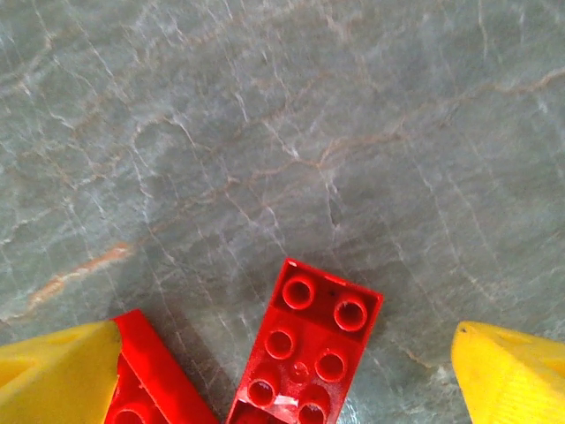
(1) Moving the center of a region of interest from the red studded plastic brick near (319, 321) over to the red lego near (154, 393), is the horizontal move to the left or right?
Solution: left
(2) Rotate this image 180 degrees: would the red lego near (154, 393) then appear higher than the red studded plastic brick near (319, 321)?
Solution: yes
(3) Along the camera's left-right direction, which way would the red studded plastic brick near (319, 321) have to move to get farther from the red lego near (154, 393): right or left?
Solution: right
